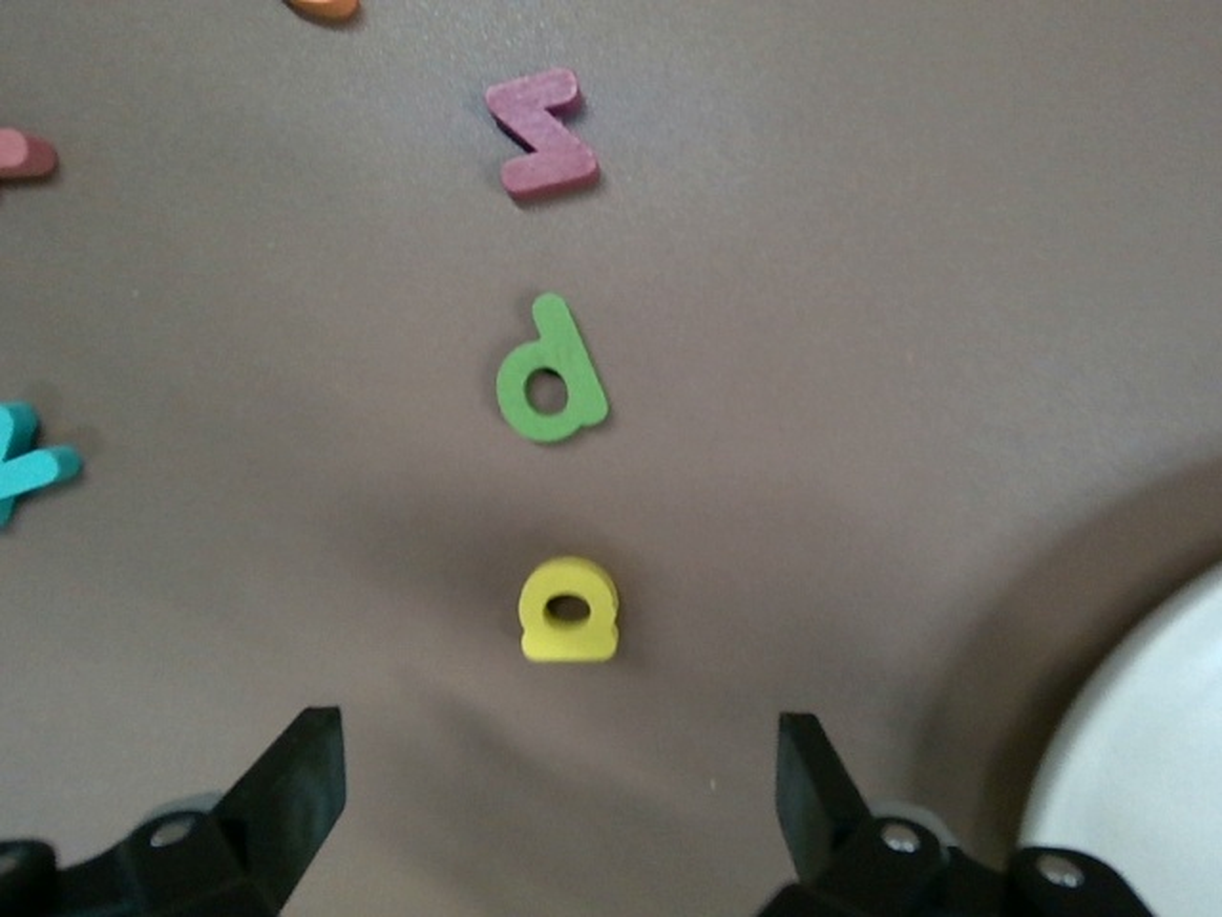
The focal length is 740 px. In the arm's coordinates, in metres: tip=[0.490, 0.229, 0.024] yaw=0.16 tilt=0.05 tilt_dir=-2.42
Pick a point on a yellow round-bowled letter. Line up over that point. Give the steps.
Yellow round-bowled letter: pixel (568, 612)
Where the gripper would land: (579, 670)
Error right in the picture ≈ -0.002 m
Error up in the picture ≈ 0.017 m
Picture right, in the arm's axes = (cos(yaw), sin(yaw)) = (cos(0.16), sin(0.16)) = (0.987, 0.159)
Picture up, in the arm's axes = (-sin(yaw), cos(yaw)) = (-0.159, 0.987)
Move = error right × picture right + error up × picture up = -0.002 × (0.987, 0.159) + 0.017 × (-0.159, 0.987) = (-0.005, 0.016) m
New position = tip + move = (0.490, 0.229) + (-0.005, 0.016) = (0.485, 0.245) m
Length of the move = √((-0.005)² + 0.016²) = 0.017 m
Lined up already (within 0.02 m)? 0.017 < 0.02, so yes
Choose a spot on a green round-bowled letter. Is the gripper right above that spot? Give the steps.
Green round-bowled letter: pixel (552, 375)
Where the gripper would land: (579, 670)
Error right in the picture ≈ -0.005 m
Error up in the picture ≈ 0.078 m
Picture right, in the arm's axes = (cos(yaw), sin(yaw)) = (cos(0.16), sin(0.16)) = (0.987, 0.159)
Picture up, in the arm's axes = (-sin(yaw), cos(yaw)) = (-0.159, 0.987)
Move = error right × picture right + error up × picture up = -0.005 × (0.987, 0.159) + 0.078 × (-0.159, 0.987) = (-0.017, 0.076) m
New position = tip + move = (0.490, 0.229) + (-0.017, 0.076) = (0.473, 0.305) m
Length of the move = √((-0.017)² + 0.076²) = 0.078 m
Lined up (within 0.02 m)? 0.078 ≥ 0.02, so no
